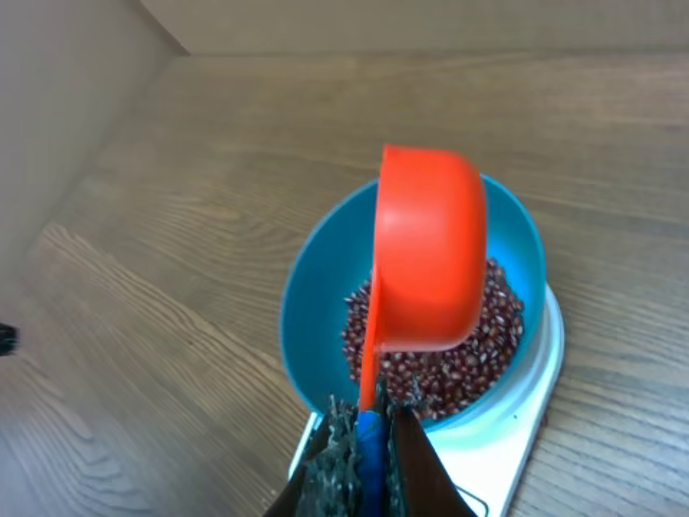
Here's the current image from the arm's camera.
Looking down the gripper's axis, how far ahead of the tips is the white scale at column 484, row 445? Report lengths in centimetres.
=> 14
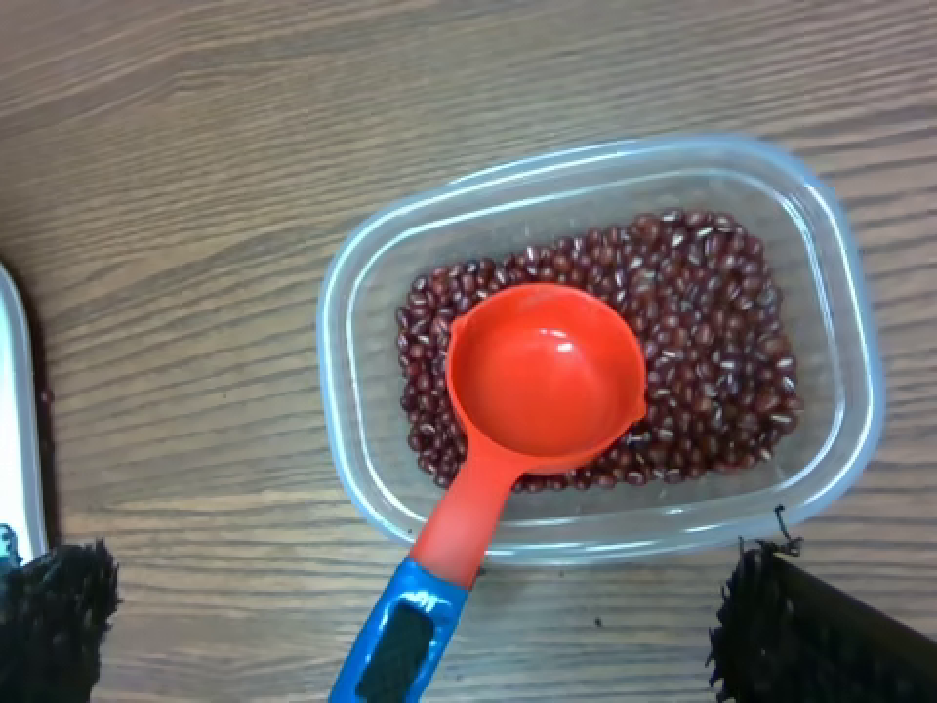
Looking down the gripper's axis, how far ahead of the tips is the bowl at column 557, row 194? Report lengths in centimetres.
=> 13
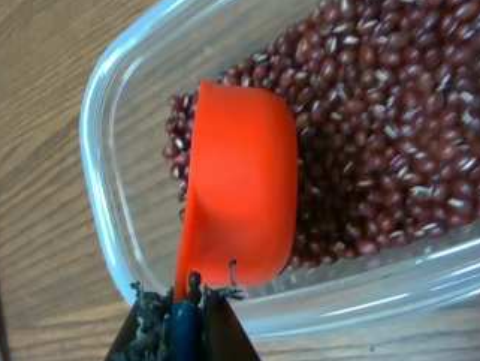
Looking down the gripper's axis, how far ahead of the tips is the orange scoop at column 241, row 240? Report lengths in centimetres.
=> 3
